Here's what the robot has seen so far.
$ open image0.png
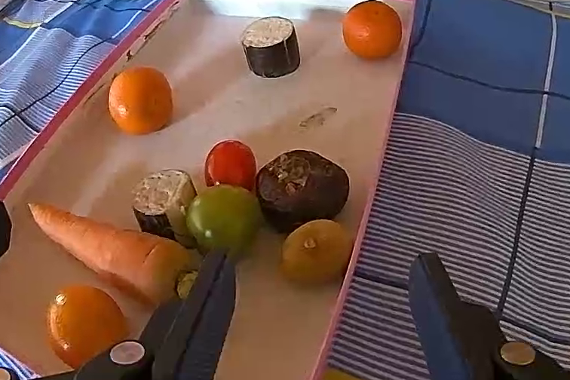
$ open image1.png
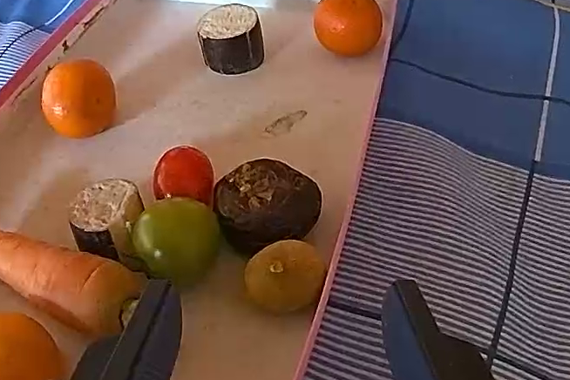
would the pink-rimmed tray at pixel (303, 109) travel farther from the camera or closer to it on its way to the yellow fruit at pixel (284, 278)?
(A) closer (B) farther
A

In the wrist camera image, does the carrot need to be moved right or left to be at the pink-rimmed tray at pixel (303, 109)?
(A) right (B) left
A

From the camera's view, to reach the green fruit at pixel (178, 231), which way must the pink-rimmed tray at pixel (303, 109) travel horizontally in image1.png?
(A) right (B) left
B

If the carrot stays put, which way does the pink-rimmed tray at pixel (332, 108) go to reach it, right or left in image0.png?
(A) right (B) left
B

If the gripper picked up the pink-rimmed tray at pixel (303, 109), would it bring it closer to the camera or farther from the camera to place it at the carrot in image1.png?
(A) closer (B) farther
A

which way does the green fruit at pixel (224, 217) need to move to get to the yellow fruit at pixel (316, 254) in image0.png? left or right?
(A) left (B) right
B

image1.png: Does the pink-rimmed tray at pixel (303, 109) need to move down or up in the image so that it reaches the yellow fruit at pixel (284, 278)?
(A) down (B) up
A

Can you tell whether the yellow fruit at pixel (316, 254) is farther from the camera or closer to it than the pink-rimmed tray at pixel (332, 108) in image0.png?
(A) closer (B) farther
A

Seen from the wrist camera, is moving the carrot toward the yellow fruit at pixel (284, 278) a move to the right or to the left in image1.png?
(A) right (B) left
A

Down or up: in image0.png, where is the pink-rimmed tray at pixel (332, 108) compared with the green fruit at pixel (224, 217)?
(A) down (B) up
B

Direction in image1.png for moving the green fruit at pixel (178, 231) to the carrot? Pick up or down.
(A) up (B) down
B

